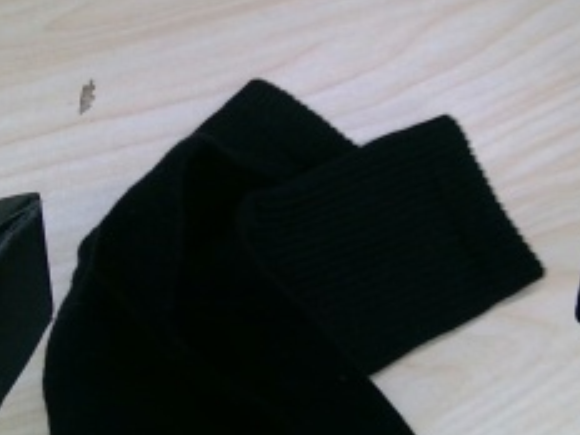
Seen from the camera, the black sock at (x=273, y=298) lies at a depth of 18.7 centimetres.
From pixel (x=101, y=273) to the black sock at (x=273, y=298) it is 5.9 centimetres.
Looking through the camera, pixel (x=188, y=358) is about 17.9 centimetres away.
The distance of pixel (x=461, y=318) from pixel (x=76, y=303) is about 13.4 centimetres.
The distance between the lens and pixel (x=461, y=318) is 19.8 centimetres.
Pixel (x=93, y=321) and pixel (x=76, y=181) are 5.5 centimetres apart.
